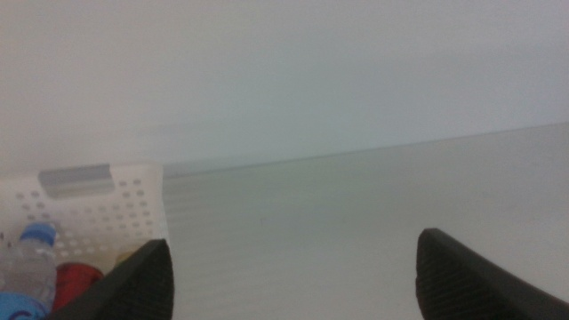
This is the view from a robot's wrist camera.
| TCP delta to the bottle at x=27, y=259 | Left 261 mm, down 169 mm, forward 241 mm. |
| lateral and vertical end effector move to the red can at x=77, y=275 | Left 223 mm, down 200 mm. |
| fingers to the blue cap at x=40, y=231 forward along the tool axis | 279 mm. |
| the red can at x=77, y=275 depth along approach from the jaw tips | 256 mm. |
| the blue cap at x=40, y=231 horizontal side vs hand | Left. |
